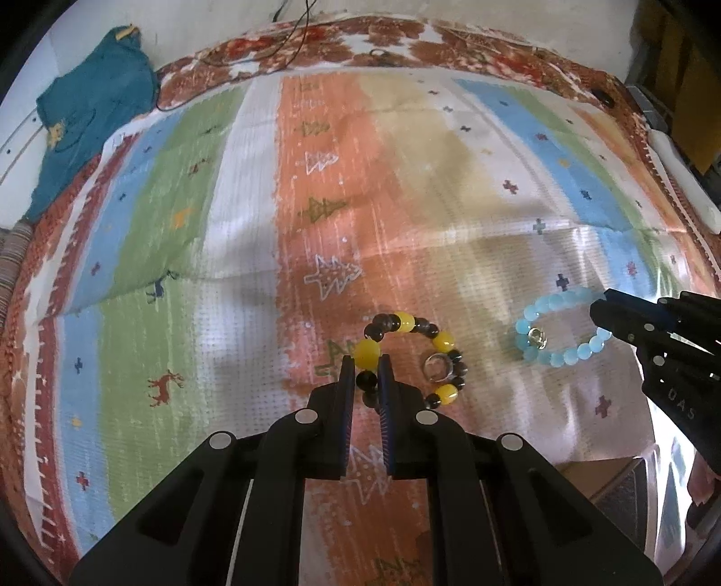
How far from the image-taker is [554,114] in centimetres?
37.6

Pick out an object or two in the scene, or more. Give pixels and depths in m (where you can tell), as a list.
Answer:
- striped mat [216, 216]: 0.218 m
- small gold ring [537, 337]
- yellow bracelet [408, 322]

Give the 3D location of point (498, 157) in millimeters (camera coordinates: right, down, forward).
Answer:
(155, -162, 266)

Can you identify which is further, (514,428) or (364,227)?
(364,227)

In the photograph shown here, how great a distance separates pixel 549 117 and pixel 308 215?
510 millimetres

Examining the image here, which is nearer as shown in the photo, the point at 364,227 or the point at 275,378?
the point at 275,378

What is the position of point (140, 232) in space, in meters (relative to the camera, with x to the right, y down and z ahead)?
(-0.235, -0.068, 0.213)

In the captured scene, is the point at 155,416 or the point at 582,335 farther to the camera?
the point at 582,335

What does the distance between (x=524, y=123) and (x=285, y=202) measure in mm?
394

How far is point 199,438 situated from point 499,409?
20.1 centimetres

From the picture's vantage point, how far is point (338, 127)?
28.1cm

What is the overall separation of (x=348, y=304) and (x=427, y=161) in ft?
0.576

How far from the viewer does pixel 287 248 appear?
0.206m

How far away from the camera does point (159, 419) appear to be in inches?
5.61

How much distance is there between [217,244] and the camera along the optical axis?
8.06 inches

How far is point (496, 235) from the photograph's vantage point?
0.706ft

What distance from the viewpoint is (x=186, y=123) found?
0.307 m

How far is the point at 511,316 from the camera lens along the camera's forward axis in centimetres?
18.7
